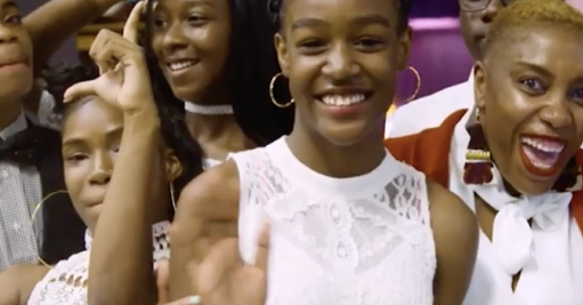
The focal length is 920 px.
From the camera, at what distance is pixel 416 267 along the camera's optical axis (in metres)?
0.86

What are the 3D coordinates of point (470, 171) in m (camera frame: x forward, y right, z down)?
(0.96, 0.19, 0.02)

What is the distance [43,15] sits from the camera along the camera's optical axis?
105 cm

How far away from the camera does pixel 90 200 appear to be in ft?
3.24

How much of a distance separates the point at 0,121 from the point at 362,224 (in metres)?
0.44

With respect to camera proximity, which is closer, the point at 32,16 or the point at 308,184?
the point at 308,184

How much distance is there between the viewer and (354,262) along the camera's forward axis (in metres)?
0.85

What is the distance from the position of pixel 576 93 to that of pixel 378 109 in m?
0.20

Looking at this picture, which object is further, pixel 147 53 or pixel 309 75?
pixel 147 53

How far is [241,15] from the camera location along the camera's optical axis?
38.8 inches

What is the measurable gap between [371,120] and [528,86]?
6.4 inches

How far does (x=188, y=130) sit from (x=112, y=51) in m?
0.12

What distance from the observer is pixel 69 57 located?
3.44 feet

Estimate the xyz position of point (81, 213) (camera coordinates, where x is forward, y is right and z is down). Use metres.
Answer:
(1.00, -0.21, 0.06)

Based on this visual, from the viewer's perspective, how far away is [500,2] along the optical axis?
4.17ft

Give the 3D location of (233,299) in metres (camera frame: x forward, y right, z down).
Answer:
(0.82, -0.05, 0.13)

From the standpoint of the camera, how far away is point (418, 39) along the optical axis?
1.56 metres

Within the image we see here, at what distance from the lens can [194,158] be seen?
0.96 m

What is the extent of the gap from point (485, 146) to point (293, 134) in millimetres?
210

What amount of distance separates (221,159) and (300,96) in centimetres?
19
